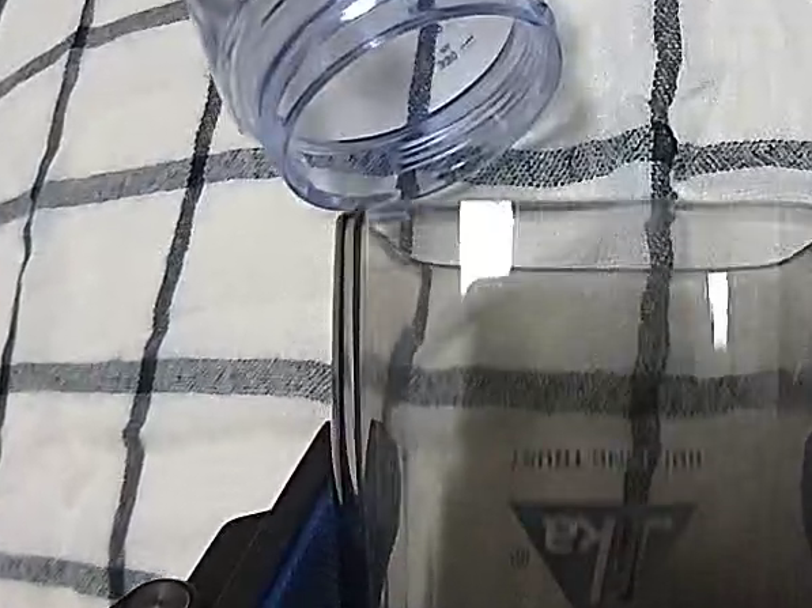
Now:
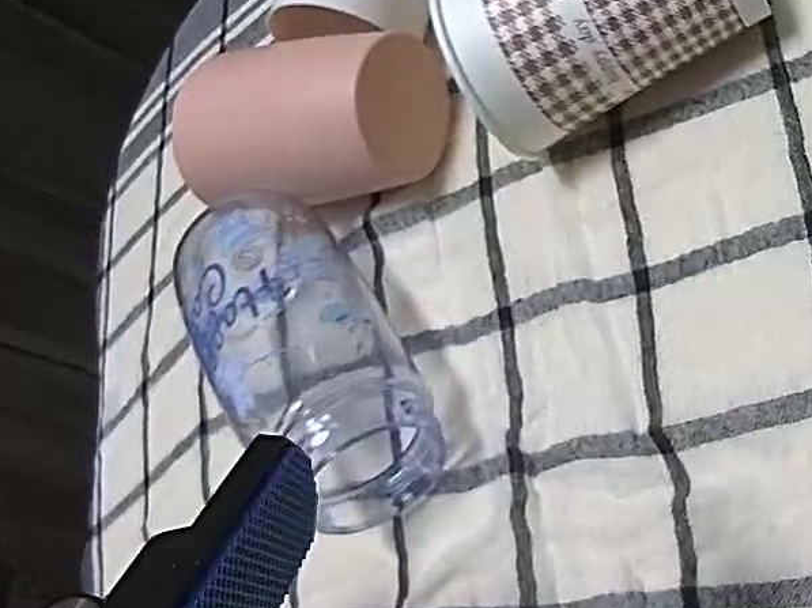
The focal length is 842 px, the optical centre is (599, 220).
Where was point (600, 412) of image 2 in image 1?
out of view
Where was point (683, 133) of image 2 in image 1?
out of view
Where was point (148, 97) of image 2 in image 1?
out of view
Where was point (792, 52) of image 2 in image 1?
out of view
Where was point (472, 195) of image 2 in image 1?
out of view
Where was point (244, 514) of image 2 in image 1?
on the gripper
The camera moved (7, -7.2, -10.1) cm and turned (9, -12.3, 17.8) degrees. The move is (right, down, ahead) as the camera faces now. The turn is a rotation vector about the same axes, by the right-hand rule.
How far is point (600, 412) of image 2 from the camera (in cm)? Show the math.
Match in image 1: out of view, so can't triangulate
Depth by eye ≈ 25.0 cm
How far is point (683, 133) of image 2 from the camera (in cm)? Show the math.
Match in image 1: out of view, so can't triangulate
Depth by eye ≈ 27.0 cm
